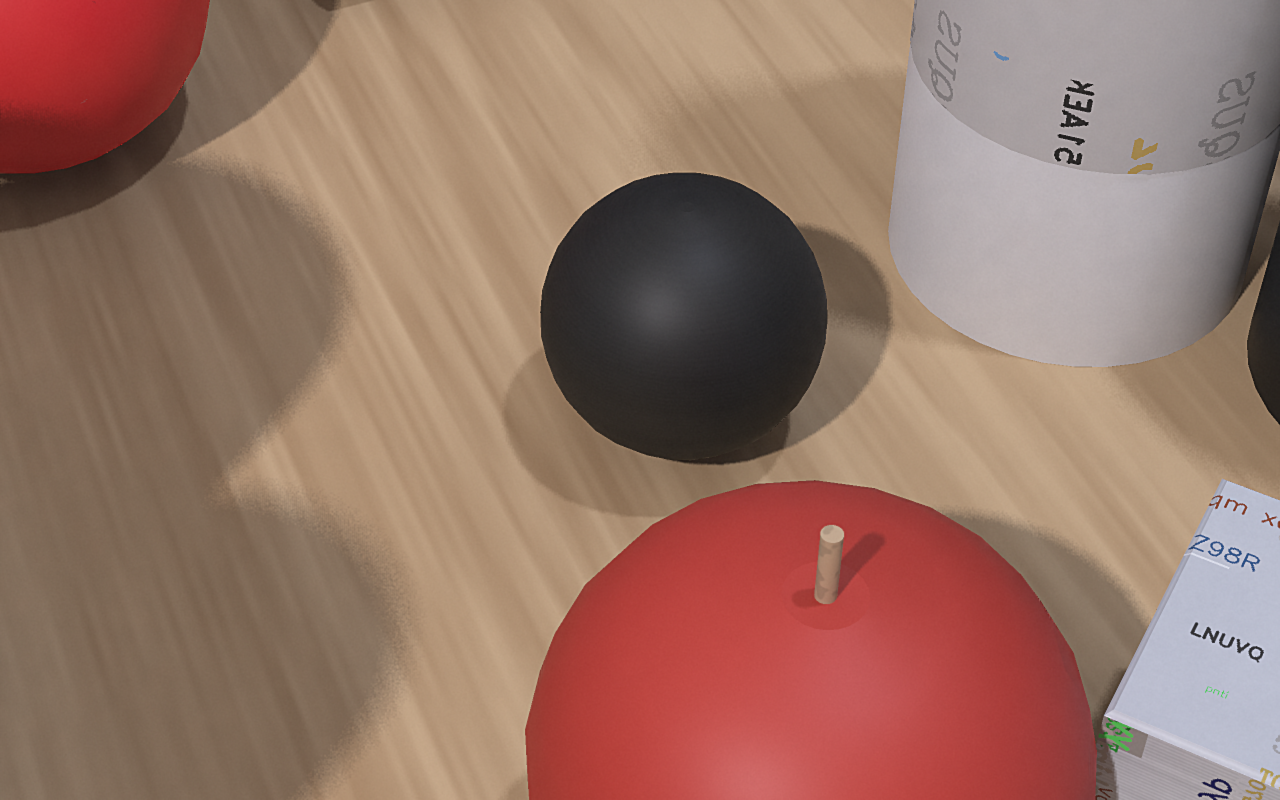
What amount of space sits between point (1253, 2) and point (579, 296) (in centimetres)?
10.2

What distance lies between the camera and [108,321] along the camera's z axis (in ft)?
1.175

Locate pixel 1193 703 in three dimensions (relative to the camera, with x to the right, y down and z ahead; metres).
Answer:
(0.064, 0.035, 0.257)

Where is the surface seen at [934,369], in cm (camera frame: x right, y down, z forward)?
(4.7, -0.5, 35.2)

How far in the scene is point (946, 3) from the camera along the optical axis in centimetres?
32.4

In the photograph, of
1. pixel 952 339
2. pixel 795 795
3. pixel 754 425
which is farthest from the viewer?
pixel 952 339

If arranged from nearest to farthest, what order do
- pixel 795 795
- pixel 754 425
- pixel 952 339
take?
pixel 795 795 → pixel 754 425 → pixel 952 339

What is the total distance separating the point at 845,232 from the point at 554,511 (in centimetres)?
8.0

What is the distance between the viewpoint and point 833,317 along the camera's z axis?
360 millimetres

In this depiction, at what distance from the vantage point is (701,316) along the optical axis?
1.009 feet

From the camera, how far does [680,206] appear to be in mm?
314

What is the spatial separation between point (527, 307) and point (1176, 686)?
0.140m

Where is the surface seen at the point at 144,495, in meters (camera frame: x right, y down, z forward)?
(-0.075, 0.014, 0.332)

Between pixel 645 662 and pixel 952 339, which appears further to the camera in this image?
pixel 952 339

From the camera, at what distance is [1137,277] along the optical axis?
1.113 ft

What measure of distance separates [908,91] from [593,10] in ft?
0.296

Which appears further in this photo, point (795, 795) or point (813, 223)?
point (813, 223)

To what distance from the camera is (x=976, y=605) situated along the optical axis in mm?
243

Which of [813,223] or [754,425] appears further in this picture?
[813,223]

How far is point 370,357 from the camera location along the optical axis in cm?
35.3

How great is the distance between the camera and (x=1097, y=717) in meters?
0.305

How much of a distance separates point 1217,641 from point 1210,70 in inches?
3.57

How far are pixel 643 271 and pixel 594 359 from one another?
15 millimetres
